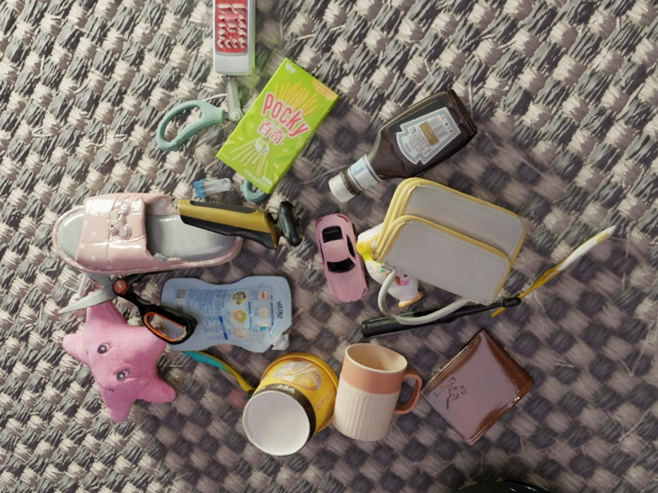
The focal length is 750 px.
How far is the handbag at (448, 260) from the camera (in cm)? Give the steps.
Edge pixels: (454, 189), (404, 324)
True size: about 17.6 cm
Size in pixels = sqrt((454 - 404)^2 + (324 - 189)^2) = 144 px
Distance = focal length * true size / size in pixels = 750 * 17.6 / 144 = 91.7 cm
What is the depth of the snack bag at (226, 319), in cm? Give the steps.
Edge pixels: (160, 303), (292, 303)
True size: about 18.5 cm
Size in pixels = 292 - 160 = 132 px
Distance = focal length * true size / size in pixels = 750 * 18.5 / 132 = 105.1 cm
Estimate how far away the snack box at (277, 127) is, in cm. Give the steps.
Edge pixels: (312, 76), (241, 176)
True size: about 15.9 cm
Size in pixels = sqrt((312 - 241)^2 + (176 - 76)^2) = 123 px
Distance = focal length * true size / size in pixels = 750 * 15.9 / 123 = 97.0 cm
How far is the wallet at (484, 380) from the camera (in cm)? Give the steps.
Edge pixels: (444, 419), (510, 355)
True size: about 12.1 cm
Size in pixels = sqrt((510 - 444)^2 + (419 - 355)^2) = 92 px
Distance = focal length * true size / size in pixels = 750 * 12.1 / 92 = 98.6 cm
